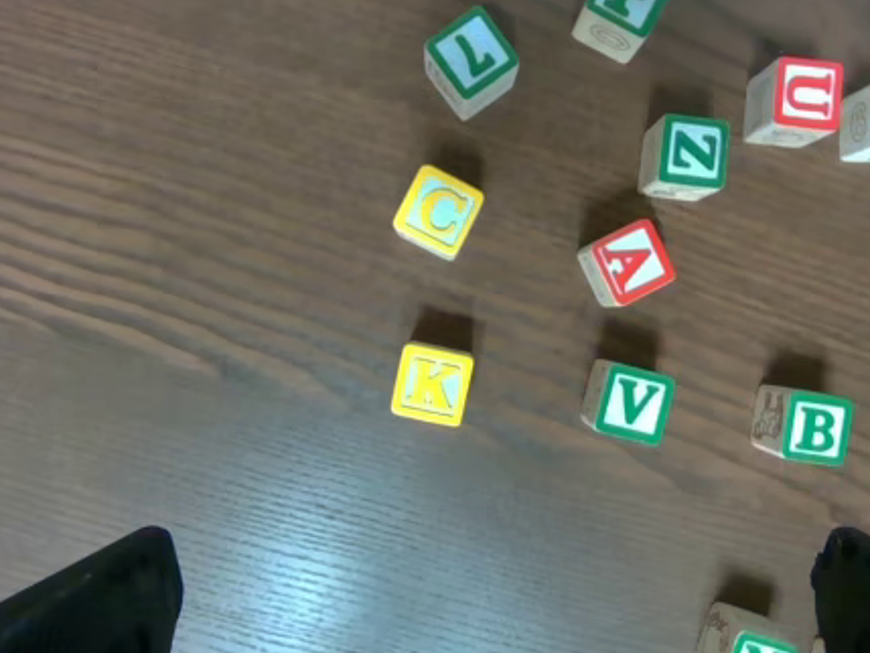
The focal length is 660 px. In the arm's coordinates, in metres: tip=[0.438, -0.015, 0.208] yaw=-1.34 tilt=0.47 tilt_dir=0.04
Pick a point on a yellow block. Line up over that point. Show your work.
Yellow block: pixel (435, 374)
Where the gripper would land: (447, 415)
Error right in the picture ≈ -0.006 m
Error up in the picture ≈ 0.018 m
Picture right, in the arm's axes = (cos(yaw), sin(yaw)) = (cos(-1.34), sin(-1.34)) = (0.229, -0.973)
Picture up, in the arm's axes = (-sin(yaw), cos(yaw)) = (0.973, 0.229)
Move = error right × picture right + error up × picture up = -0.006 × (0.229, -0.973) + 0.018 × (0.973, 0.229) = (0.016, 0.010) m
New position = tip + move = (0.438, -0.015) + (0.016, 0.010) = (0.454, -0.005) m
Distance to move = √(0.016² + 0.010²) = 0.019 m
Lined up before the move (within 0.02 m)? 0.019 < 0.02, so yes
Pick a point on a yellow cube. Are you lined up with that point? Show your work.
Yellow cube: pixel (435, 220)
Where the gripper would land: (447, 415)
Error right in the picture ≈ -0.006 m
Error up in the picture ≈ 0.083 m
Picture right, in the arm's axes = (cos(yaw), sin(yaw)) = (cos(-1.34), sin(-1.34)) = (0.229, -0.973)
Picture up, in the arm's axes = (-sin(yaw), cos(yaw)) = (0.973, 0.229)
Move = error right × picture right + error up × picture up = -0.006 × (0.229, -0.973) + 0.083 × (0.973, 0.229) = (0.079, 0.025) m
New position = tip + move = (0.438, -0.015) + (0.079, 0.025) = (0.517, 0.010) m
Distance to move = √(0.079² + 0.025²) = 0.083 m
Lined up (within 0.02 m)? 0.083 ≥ 0.02, so no
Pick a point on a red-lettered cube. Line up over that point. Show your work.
Red-lettered cube: pixel (629, 270)
Where the gripper would land: (447, 415)
Error right in the picture ≈ 0.076 m
Error up in the picture ≈ 0.062 m
Picture right, in the arm's axes = (cos(yaw), sin(yaw)) = (cos(-1.34), sin(-1.34)) = (0.229, -0.973)
Picture up, in the arm's axes = (-sin(yaw), cos(yaw)) = (0.973, 0.229)
Move = error right × picture right + error up × picture up = 0.076 × (0.229, -0.973) + 0.062 × (0.973, 0.229) = (0.078, -0.060) m
New position = tip + move = (0.438, -0.015) + (0.078, -0.060) = (0.516, -0.075) m
Distance to move = √(0.078² + (-0.060)²) = 0.098 m
Lined up before the move (within 0.02 m)? 0.098 ≥ 0.02, so no
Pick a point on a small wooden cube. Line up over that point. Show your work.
Small wooden cube: pixel (629, 392)
Where the gripper would land: (447, 415)
Error right in the picture ≈ 0.077 m
Error up in the picture ≈ 0.011 m
Picture right, in the arm's axes = (cos(yaw), sin(yaw)) = (cos(-1.34), sin(-1.34)) = (0.229, -0.973)
Picture up, in the arm's axes = (-sin(yaw), cos(yaw)) = (0.973, 0.229)
Move = error right × picture right + error up × picture up = 0.077 × (0.229, -0.973) + 0.011 × (0.973, 0.229) = (0.028, -0.072) m
New position = tip + move = (0.438, -0.015) + (0.028, -0.072) = (0.466, -0.087) m
Distance to move = √(0.028² + (-0.072)²) = 0.077 m
Lined up before the move (within 0.02 m)? 0.077 ≥ 0.02, so no
